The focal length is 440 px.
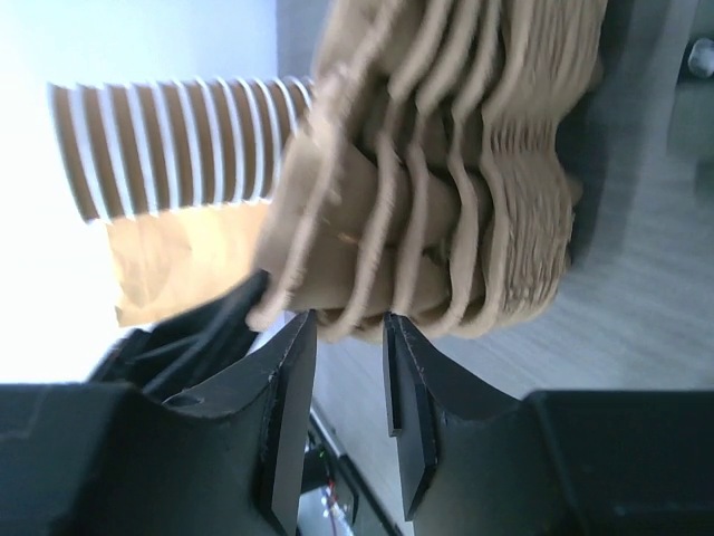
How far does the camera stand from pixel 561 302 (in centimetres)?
27.8

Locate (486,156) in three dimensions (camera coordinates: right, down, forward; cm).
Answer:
(5.6, -4.8, 18.9)

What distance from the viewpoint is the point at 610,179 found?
0.780 ft

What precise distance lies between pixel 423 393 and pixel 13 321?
33.56 inches

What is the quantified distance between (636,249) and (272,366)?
0.219 m

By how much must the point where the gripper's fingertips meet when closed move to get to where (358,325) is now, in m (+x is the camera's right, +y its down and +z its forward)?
(0.003, 0.008, 0.046)

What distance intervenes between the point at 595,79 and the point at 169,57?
0.650 metres

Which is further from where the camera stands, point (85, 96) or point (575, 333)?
point (575, 333)

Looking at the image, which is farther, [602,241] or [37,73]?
[37,73]

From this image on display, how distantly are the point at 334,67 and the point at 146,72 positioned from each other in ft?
1.941

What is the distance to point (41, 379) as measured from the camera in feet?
2.491

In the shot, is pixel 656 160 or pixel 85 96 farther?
pixel 85 96

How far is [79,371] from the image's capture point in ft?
2.579

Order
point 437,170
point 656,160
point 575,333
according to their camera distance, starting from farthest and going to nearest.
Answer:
point 575,333
point 656,160
point 437,170

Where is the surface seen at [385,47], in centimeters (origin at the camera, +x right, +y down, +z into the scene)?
(1.0, -8.3, 16.4)

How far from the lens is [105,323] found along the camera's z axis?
0.775 metres

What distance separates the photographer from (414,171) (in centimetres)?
18.2

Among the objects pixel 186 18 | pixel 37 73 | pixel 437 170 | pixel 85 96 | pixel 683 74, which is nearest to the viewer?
pixel 683 74

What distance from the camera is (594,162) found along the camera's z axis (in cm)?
24.5

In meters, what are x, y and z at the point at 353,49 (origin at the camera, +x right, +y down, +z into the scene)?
(-0.003, -0.100, 0.200)

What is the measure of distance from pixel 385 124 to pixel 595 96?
0.444 feet

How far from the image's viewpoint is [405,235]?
7.26 inches

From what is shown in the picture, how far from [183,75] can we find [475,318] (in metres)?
0.671

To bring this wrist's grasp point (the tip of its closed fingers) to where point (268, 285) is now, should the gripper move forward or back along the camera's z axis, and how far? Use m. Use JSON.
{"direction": "forward", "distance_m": 0.063}

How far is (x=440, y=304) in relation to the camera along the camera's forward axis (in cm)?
21.2

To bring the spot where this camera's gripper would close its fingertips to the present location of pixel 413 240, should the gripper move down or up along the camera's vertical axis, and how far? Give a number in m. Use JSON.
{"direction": "up", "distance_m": 0.029}

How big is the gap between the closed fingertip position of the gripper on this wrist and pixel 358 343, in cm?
42.3
